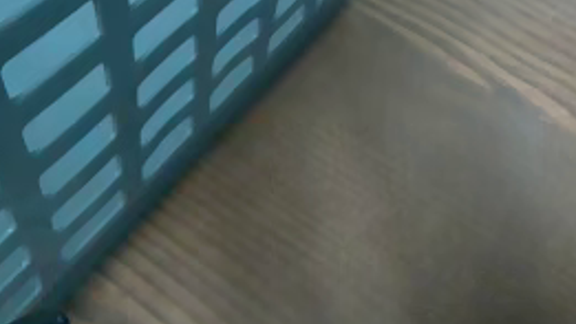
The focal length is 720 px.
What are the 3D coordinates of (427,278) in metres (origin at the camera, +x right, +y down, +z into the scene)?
(0.057, 0.047, 0.289)

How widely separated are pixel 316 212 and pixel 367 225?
2.2 cm

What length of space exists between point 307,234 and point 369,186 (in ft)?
0.116

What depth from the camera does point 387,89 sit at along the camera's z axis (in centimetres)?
34.2

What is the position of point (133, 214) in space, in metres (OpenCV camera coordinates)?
(-0.054, 0.019, 0.277)

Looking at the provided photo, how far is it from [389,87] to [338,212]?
2.89 inches

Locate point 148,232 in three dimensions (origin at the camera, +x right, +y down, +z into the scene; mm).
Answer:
(-53, 27, 300)

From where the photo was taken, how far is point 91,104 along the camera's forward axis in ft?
0.643

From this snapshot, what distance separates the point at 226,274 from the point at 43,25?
0.503ft

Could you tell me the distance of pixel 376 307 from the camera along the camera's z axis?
0.283m

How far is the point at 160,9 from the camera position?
0.194 m

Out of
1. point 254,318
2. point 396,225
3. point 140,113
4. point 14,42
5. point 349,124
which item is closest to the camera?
point 14,42

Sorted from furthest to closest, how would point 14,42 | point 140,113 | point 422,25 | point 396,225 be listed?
point 422,25
point 396,225
point 140,113
point 14,42

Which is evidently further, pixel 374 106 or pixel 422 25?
pixel 422 25

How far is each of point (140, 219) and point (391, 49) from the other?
0.478ft

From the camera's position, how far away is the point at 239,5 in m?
0.249

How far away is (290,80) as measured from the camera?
343 mm

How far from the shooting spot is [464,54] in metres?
0.355

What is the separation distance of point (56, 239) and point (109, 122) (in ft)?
0.127

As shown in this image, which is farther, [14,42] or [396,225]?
[396,225]

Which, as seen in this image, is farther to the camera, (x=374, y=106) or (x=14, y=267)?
(x=374, y=106)

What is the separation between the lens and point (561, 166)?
31.9 centimetres

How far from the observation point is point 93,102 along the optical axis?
19.7cm
